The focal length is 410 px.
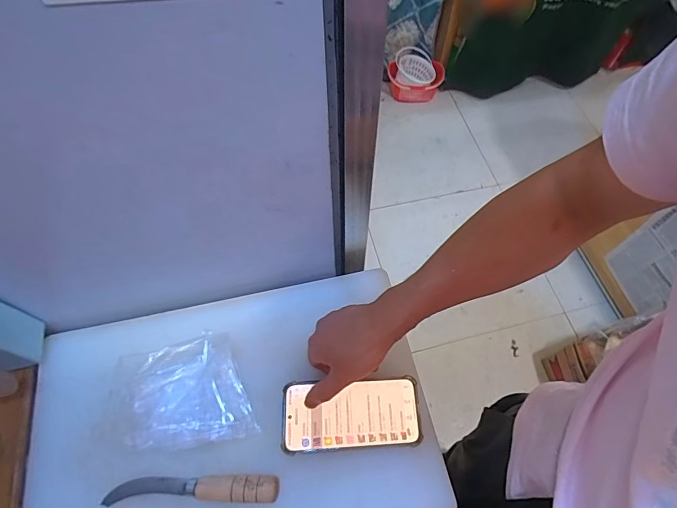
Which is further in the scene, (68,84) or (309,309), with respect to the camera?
(309,309)

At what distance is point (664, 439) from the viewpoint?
0.219 metres

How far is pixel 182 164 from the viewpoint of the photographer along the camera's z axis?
0.363 m

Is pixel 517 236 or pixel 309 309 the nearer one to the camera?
pixel 517 236

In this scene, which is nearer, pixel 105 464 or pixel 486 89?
pixel 105 464

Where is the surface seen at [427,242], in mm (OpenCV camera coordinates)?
(345, -43, 1544)

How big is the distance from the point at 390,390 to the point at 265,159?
29.7 cm

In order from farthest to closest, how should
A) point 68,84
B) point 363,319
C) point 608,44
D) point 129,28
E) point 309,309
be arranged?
point 608,44, point 309,309, point 363,319, point 68,84, point 129,28

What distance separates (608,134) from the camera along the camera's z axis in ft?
1.011

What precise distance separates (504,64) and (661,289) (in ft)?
3.770

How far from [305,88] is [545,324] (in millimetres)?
1302

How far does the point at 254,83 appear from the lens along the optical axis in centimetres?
30.8

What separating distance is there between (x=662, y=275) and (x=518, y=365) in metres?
0.524

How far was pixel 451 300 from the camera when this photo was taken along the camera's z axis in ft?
1.391

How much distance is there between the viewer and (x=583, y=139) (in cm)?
171.1

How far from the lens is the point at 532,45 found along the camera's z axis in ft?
5.684

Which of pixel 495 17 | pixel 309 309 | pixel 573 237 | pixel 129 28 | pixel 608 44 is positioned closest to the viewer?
pixel 129 28

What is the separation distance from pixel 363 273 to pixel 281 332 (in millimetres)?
136

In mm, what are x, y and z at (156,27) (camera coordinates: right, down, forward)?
(-110, -138, 262)

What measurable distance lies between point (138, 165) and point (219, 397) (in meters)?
0.273

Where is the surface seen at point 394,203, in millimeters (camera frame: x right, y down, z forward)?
(222, -196, 1587)

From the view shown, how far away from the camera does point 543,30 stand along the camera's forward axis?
5.497 ft

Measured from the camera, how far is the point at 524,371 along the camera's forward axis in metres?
1.312
